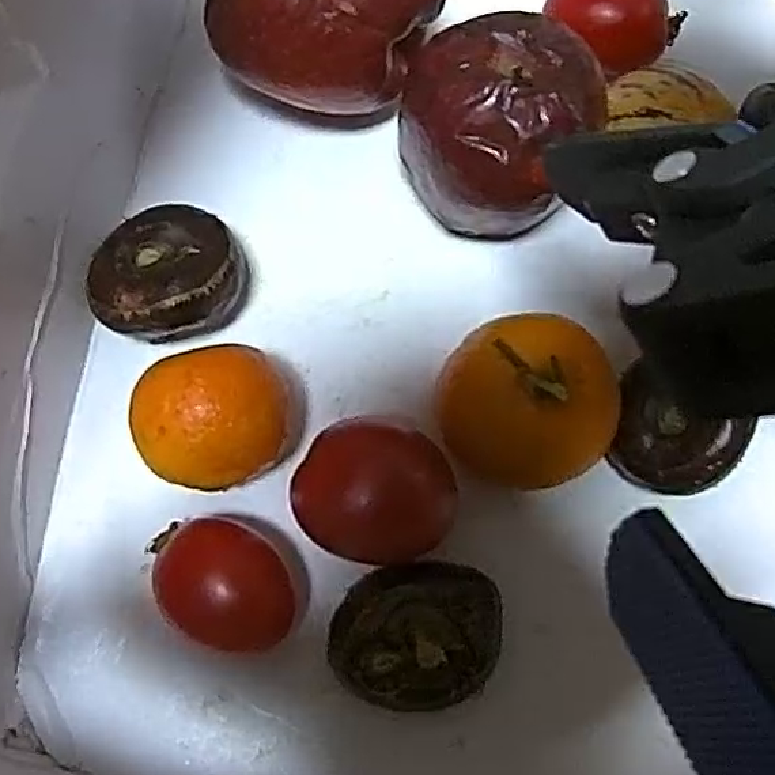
Were the wrist camera rolled upside down about its lens axis, would the red tomato at [225, 585] show up to the left or right of the cherry tomato at [367, 487]?
A. right B. left
Answer:
A.
Would shoving the red tomato at [225, 585] leftward bring it closer to the middle of the picture?
A. yes B. no
Answer:
B.
